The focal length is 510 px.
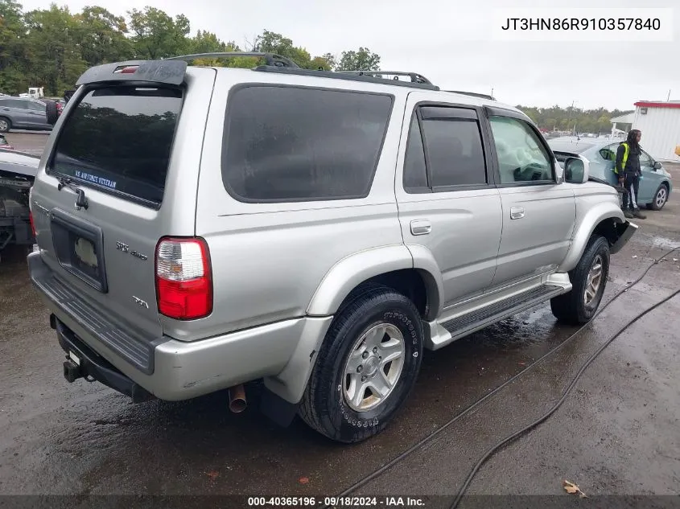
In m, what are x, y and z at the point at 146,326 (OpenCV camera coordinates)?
(-0.85, 0.32, 2.24)

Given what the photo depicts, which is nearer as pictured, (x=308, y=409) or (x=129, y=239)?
(x=129, y=239)

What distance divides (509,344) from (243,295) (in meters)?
2.98

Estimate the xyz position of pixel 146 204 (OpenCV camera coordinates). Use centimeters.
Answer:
(-83, -21, 218)

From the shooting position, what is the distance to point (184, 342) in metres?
2.10

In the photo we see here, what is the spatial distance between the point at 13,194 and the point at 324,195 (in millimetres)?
4459

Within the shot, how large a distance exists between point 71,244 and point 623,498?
311 cm

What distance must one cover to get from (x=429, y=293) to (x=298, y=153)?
1.23 meters

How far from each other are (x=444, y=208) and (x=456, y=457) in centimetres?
142

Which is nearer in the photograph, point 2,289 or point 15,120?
point 2,289

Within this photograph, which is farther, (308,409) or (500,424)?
(500,424)

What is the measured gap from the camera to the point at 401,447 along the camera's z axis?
2.88 m

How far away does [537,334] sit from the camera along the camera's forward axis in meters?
4.62

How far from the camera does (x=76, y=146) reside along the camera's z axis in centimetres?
284

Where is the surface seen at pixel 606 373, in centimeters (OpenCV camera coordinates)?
(205, 92, 391)

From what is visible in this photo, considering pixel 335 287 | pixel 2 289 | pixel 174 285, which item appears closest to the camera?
pixel 174 285

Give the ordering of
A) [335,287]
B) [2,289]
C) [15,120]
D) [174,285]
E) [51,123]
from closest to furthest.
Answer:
[174,285] < [335,287] < [51,123] < [2,289] < [15,120]

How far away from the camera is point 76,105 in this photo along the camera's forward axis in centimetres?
293

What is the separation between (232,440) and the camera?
2857mm

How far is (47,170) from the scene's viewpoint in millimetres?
2990

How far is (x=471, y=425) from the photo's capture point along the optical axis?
10.3 ft

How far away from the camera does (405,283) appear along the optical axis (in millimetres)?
3090

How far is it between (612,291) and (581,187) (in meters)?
2.21
